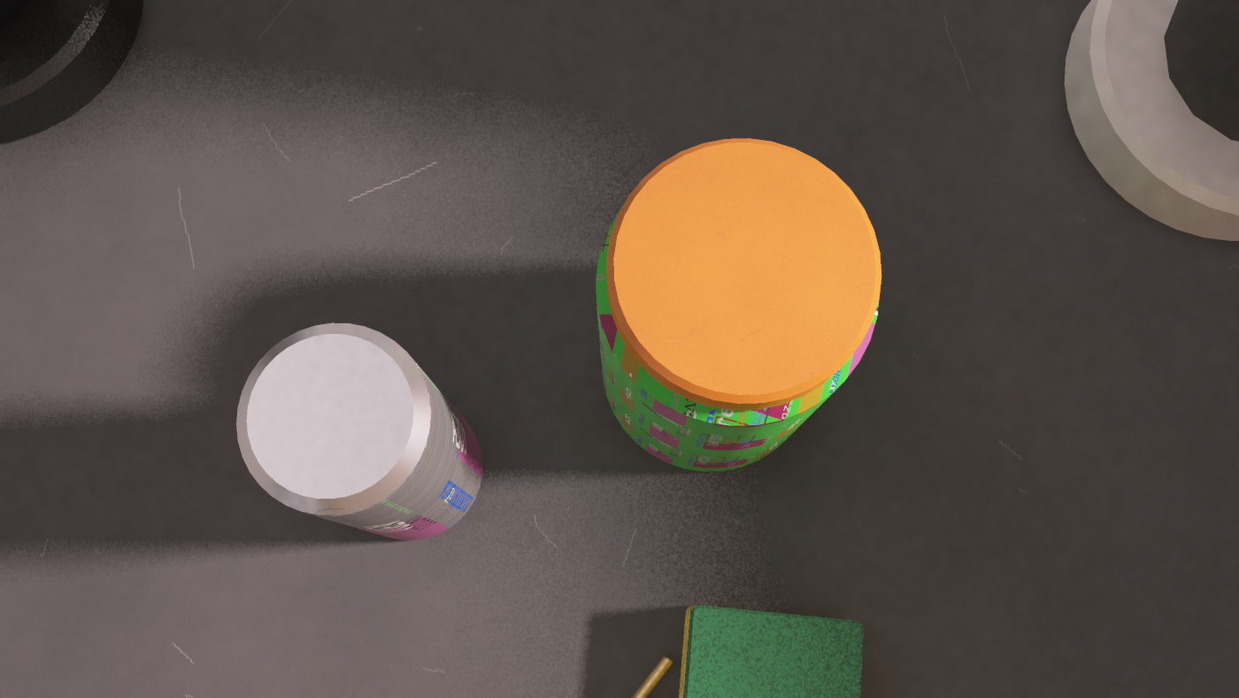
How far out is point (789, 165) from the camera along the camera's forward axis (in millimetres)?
329

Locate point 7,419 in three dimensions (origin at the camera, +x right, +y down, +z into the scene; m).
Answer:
(-0.234, 0.027, 0.459)

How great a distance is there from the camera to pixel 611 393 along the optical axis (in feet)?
1.364

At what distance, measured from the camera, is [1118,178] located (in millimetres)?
466

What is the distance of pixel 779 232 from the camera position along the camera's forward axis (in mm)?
325

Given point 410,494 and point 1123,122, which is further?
point 1123,122

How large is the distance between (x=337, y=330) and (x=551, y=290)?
5.89 inches

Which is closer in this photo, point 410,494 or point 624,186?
point 410,494

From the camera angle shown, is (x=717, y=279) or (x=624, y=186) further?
(x=624, y=186)

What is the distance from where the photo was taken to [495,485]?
0.454 meters

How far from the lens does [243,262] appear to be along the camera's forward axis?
472 millimetres

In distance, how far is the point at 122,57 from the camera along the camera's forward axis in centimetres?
48.3

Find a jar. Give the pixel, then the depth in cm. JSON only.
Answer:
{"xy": [733, 300], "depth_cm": 32.1}

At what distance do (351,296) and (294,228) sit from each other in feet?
0.121

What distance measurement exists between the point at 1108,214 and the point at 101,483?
15.88 inches

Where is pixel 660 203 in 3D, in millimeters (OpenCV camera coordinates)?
(11, -40, 327)

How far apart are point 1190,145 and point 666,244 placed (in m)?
0.237

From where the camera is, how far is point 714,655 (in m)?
0.406
